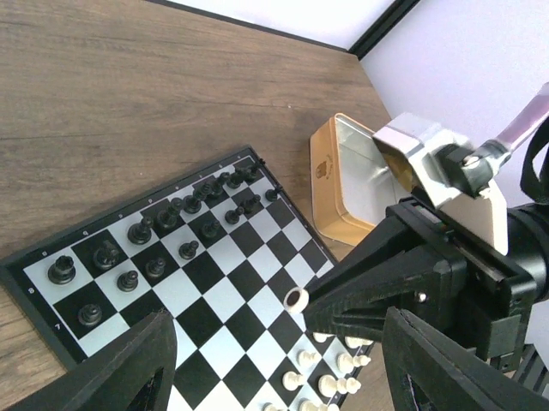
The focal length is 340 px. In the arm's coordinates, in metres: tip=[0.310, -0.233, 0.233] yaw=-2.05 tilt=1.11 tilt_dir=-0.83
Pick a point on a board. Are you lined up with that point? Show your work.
Board: at (238, 340)
Going straight down, the gripper lands at: (116, 386)
Offset right in the picture ~ 0.092 m
Offset up in the picture ~ 0.041 m
Picture right, in the arm's axes = (cos(yaw), sin(yaw)) = (cos(-2.05), sin(-2.05)) = (-0.461, -0.887)
Picture up, in the arm's axes = (-sin(yaw), cos(yaw)) = (0.887, -0.461)
Move = offset right * picture right + offset up * picture up = 0.092 * (-0.461, -0.887) + 0.041 * (0.887, -0.461) = (-0.006, -0.101) m
New position = tip + move = (0.310, -0.233) + (-0.006, -0.101) = (0.304, -0.334) m
Length of the move = sqrt((-0.006)**2 + (-0.101)**2) = 0.101 m
Lined up (within 0.02 m)? 0.101 >= 0.02, so no
